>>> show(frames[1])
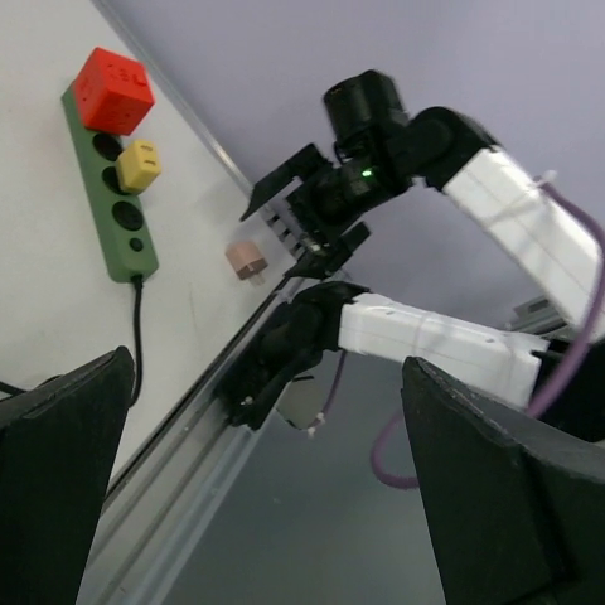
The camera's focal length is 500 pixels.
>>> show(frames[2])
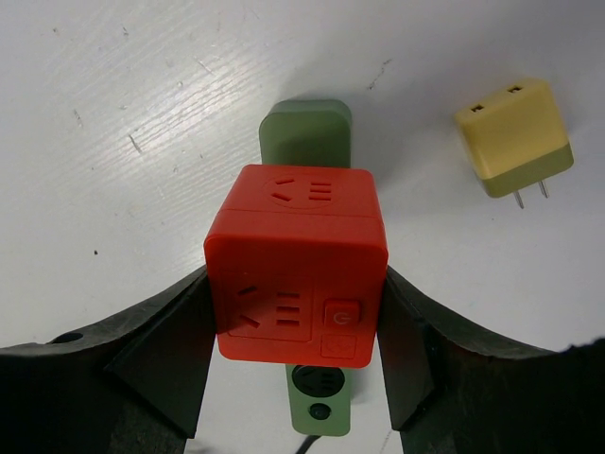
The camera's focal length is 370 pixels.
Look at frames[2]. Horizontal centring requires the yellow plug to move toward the left.
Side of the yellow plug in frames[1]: left.
